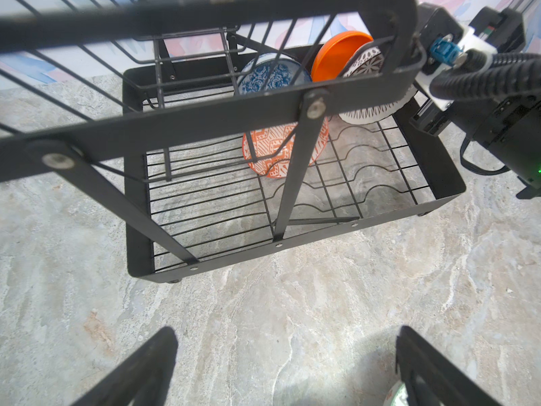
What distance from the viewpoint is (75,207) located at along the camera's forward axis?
336 millimetres

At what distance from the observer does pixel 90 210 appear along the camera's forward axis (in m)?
0.335

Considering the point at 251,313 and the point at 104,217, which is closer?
the point at 251,313

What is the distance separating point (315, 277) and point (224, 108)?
26.3 cm

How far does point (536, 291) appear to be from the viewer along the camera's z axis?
296 millimetres

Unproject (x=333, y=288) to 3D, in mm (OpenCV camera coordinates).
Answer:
(85, 107, 297)

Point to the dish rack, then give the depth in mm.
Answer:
(178, 116), 85 mm

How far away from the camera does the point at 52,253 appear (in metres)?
0.312

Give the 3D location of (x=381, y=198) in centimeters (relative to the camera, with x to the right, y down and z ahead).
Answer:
(17.5, -0.7, 34.5)

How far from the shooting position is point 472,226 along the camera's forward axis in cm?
33.2

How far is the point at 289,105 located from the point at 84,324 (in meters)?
0.341

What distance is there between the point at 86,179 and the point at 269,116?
76 millimetres

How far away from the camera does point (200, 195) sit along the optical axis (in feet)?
1.127

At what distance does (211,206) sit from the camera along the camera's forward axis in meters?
0.337

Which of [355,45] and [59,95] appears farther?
[59,95]

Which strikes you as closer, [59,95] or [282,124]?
[282,124]

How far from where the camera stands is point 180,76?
0.361 m

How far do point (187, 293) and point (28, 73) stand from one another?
440mm
